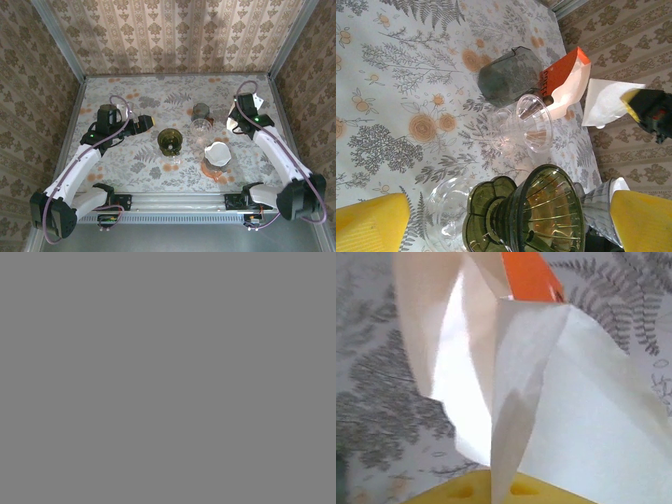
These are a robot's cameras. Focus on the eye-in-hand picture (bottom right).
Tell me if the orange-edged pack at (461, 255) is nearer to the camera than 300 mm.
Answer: Yes
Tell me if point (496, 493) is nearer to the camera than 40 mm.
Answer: No
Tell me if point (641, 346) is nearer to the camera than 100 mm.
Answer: No
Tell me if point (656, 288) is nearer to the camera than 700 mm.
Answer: Yes
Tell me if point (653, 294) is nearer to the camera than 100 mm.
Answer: No
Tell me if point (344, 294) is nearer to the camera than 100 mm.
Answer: No
